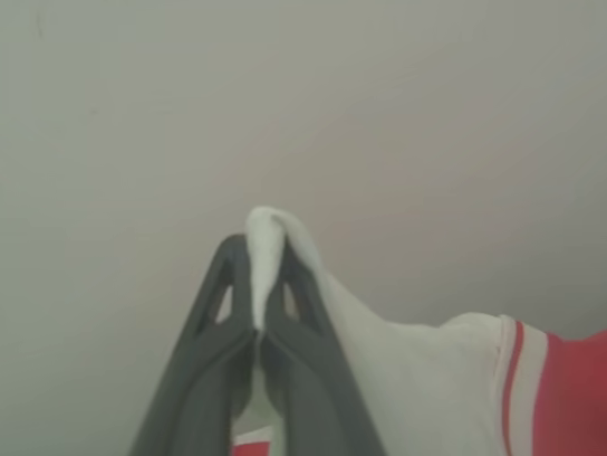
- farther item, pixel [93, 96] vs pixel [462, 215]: Pixel [462, 215]
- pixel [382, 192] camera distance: 38.3 centimeters
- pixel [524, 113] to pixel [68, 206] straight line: 31.4 centimeters
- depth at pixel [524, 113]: 38.6 centimeters
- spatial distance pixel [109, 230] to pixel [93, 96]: 8.6 centimeters
